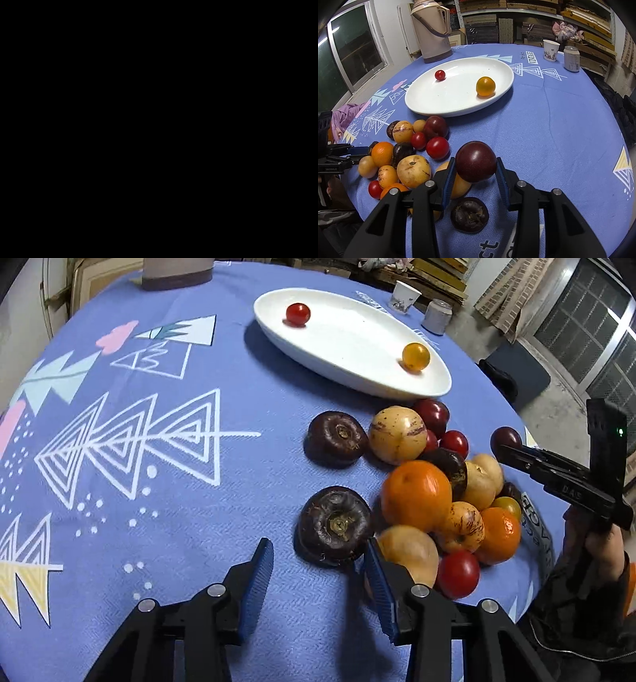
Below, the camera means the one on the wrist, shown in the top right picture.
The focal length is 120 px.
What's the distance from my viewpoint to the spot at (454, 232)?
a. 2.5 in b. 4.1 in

b

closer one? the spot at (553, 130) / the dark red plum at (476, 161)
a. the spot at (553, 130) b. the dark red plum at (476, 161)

b

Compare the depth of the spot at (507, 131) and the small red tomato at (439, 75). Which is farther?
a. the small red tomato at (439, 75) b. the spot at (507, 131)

a

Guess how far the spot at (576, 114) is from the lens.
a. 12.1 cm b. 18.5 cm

b

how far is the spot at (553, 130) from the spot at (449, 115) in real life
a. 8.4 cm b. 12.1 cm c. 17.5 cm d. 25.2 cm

c

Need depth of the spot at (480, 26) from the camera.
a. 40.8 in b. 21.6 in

a

